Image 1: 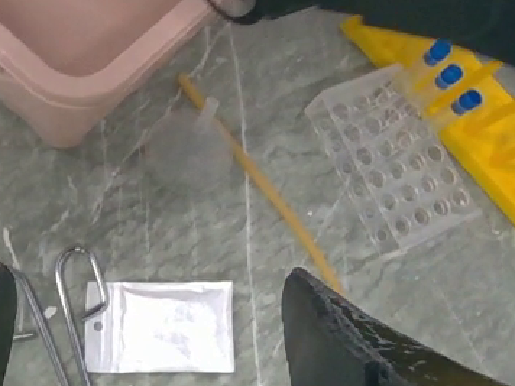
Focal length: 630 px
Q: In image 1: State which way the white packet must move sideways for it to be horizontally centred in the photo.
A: Right
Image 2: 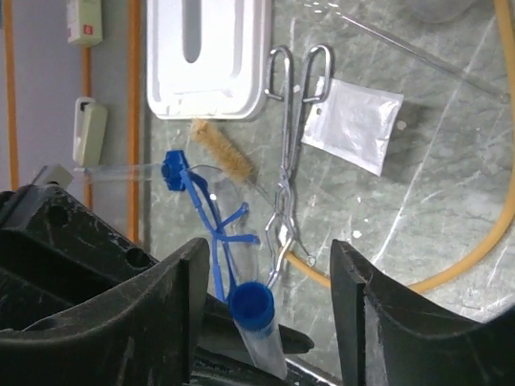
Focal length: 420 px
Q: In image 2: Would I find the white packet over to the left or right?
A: Right
